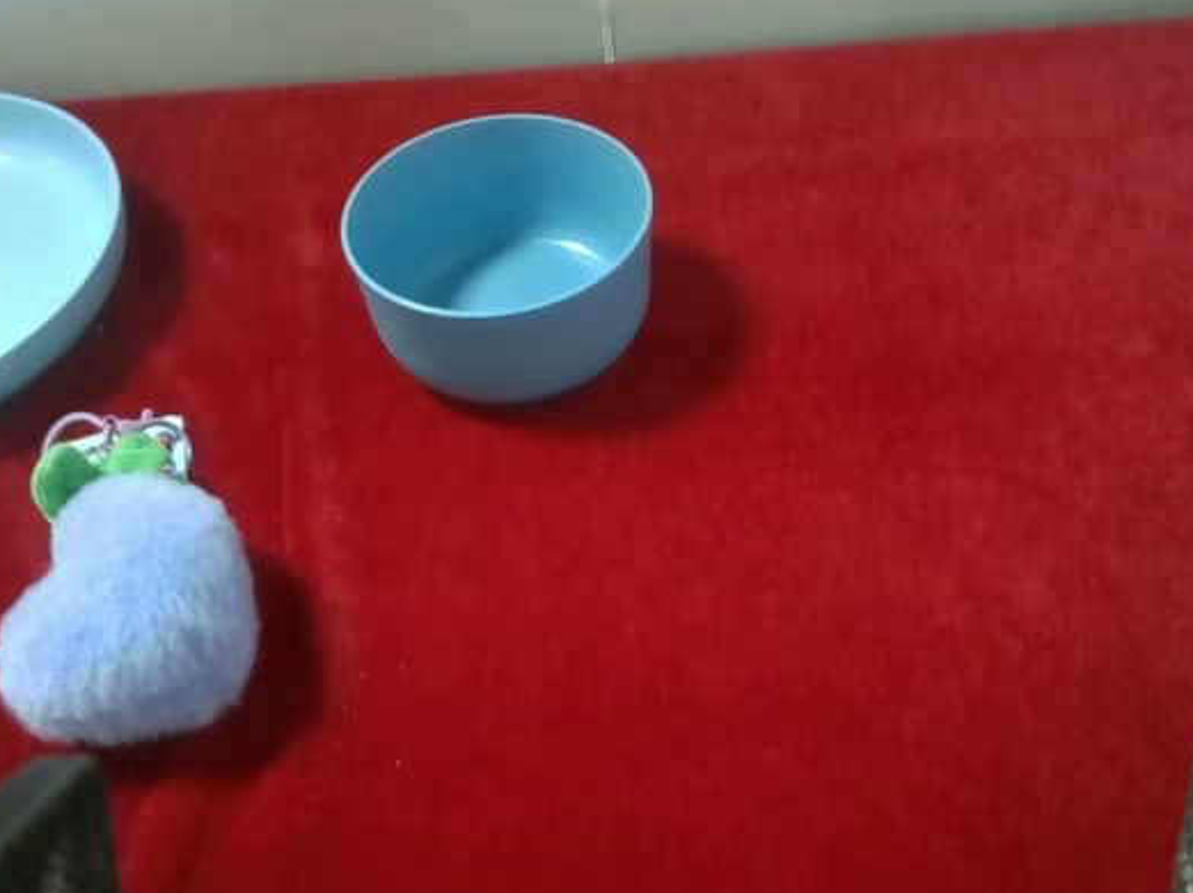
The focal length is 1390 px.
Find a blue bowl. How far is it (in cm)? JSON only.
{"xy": [498, 232], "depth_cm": 57.3}
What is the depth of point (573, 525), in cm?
48.3
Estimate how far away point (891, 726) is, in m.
0.42
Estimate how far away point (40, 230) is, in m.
0.61
